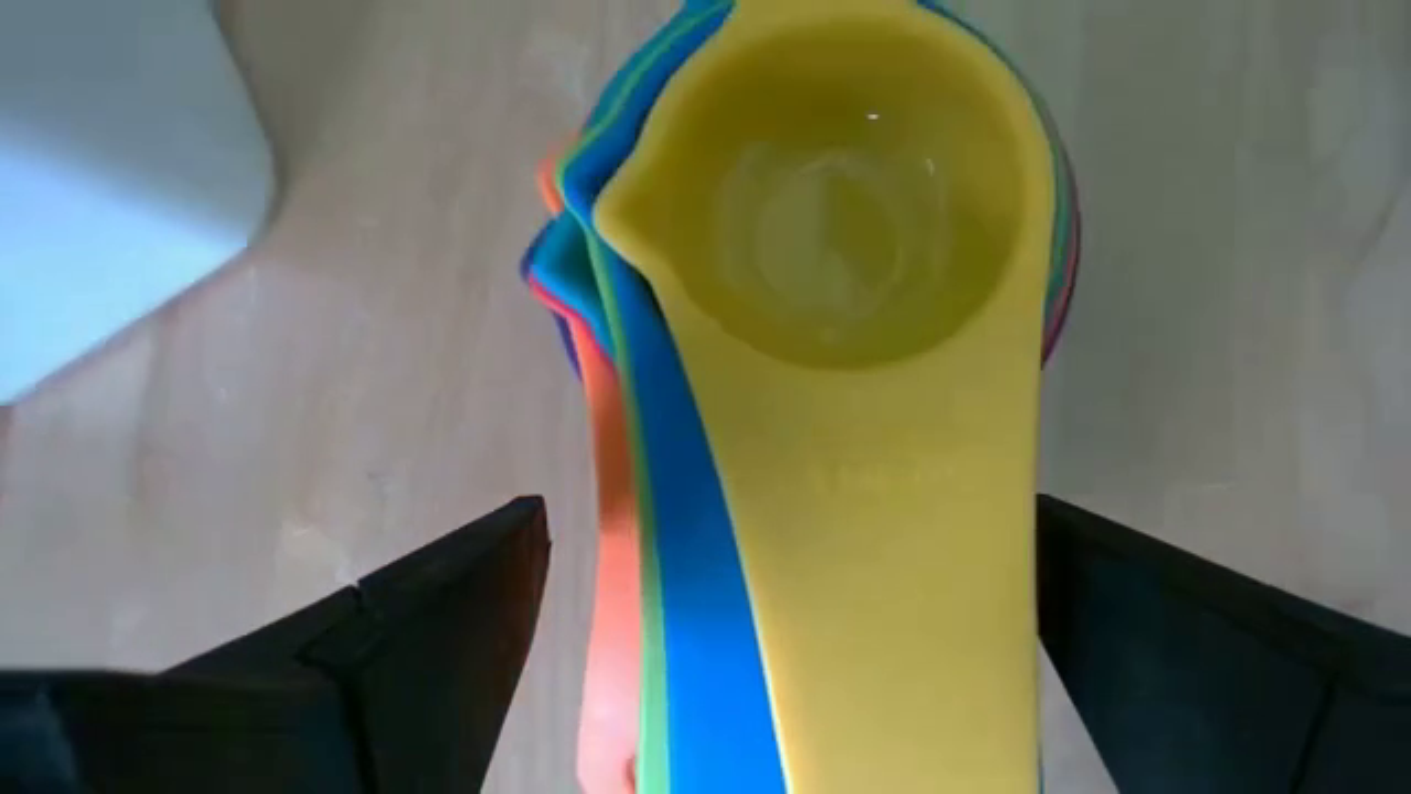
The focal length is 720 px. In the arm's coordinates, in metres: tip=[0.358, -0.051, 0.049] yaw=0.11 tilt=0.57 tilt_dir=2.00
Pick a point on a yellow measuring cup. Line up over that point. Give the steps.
Yellow measuring cup: at (825, 208)
Where the gripper would land: (778, 522)
Gap right in the picture ≈ 0.008 m
Gap up in the picture ≈ 0.048 m
Picture right, in the arm's axes = (cos(yaw), sin(yaw)) = (cos(0.11), sin(0.11)) = (0.994, 0.110)
Picture up, in the arm's axes = (-sin(yaw), cos(yaw)) = (-0.110, 0.994)
Move = gap right * picture right + gap up * picture up = 0.008 * (0.994, 0.110) + 0.048 * (-0.110, 0.994) = (0.003, 0.049) m
New position = tip + move = (0.358, -0.051) + (0.003, 0.049) = (0.361, -0.002) m
Distance to move = sqrt(0.003^2 + 0.049^2) = 0.049 m
Lined up to begin with (within 0.02 m)? 0.049 >= 0.02, so no
